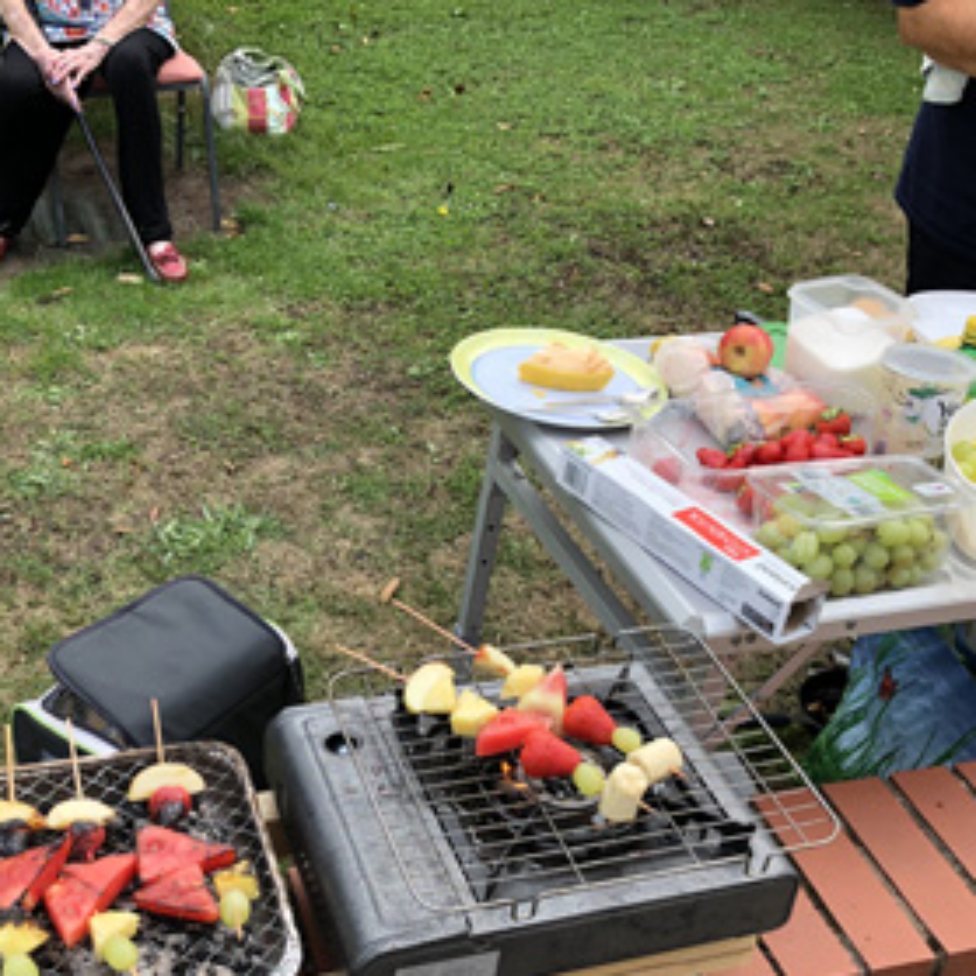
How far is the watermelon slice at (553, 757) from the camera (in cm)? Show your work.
Edge pixels: (518, 755), (581, 755)
Actual size ≈ 9.4 cm
Size in pixels = 581 - 518 = 63 px
Focal length ≈ 1360 px
Depth = focal length · actual size / size in pixels = 1360 · 9.4 / 63 = 202.9 cm
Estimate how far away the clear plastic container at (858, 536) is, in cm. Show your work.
Edge pixels: (744, 510), (952, 493)
Actual size ≈ 36.2 cm
Size in pixels = √((952 - 744)² + (510 - 493)²) = 209 px
Depth = focal length · actual size / size in pixels = 1360 · 36.2 / 209 = 235.6 cm
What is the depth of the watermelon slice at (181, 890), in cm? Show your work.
Edge pixels: (132, 897), (215, 897)
Actual size ≈ 12.1 cm
Size in pixels = 215 - 132 = 83 px
Depth = focal length · actual size / size in pixels = 1360 · 12.1 / 83 = 198.3 cm
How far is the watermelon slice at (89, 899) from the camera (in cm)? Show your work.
Edge pixels: (133, 853), (61, 942)
Actual size ≈ 16.6 cm
Size in pixels = √((133 - 61)² + (942 - 853)²) = 114 px
Depth = focal length · actual size / size in pixels = 1360 · 16.6 / 114 = 198.0 cm
